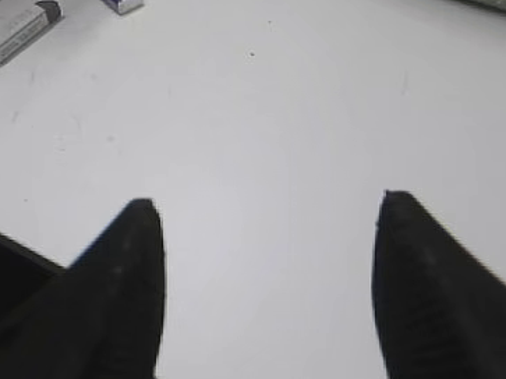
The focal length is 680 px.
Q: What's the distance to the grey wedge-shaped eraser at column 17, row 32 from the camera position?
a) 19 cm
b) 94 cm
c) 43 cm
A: c
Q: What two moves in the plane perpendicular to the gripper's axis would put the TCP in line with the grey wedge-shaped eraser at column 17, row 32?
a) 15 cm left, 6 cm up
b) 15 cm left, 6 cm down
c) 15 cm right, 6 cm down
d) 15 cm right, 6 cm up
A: b
